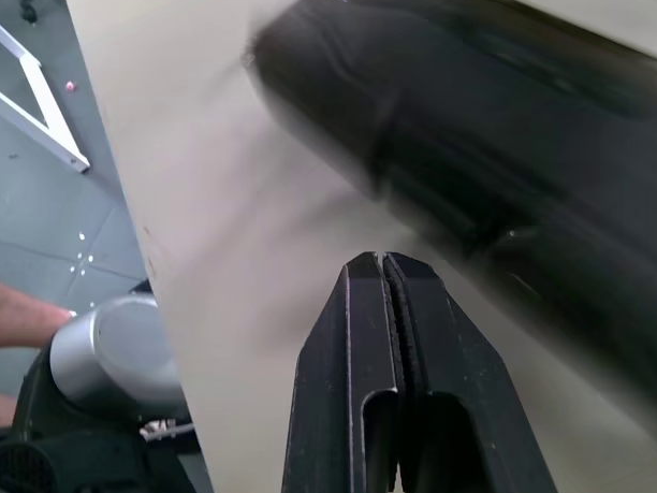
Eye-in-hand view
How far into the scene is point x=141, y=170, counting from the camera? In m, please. 0.196 metres.
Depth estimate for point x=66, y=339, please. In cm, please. About 28.2 centimetres.
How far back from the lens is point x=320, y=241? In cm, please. Roughly 15.1 centimetres.
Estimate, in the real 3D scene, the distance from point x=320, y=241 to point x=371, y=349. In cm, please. Roughly 9.0 centimetres in a straight line.
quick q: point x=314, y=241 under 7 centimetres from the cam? No
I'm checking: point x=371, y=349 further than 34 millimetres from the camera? Yes
